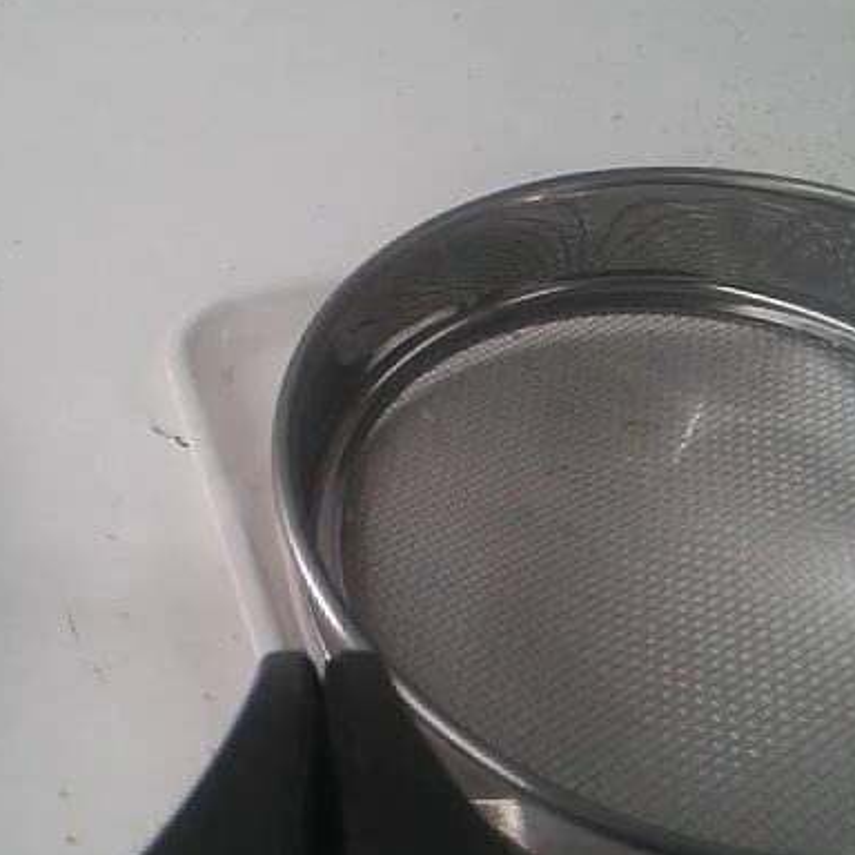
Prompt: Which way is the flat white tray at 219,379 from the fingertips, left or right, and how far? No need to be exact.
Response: 3 cm to the left

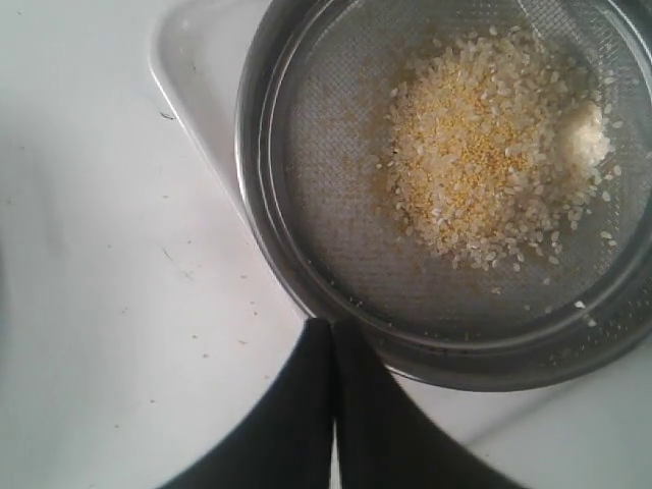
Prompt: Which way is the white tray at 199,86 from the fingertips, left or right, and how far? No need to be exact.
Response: 7 cm to the left

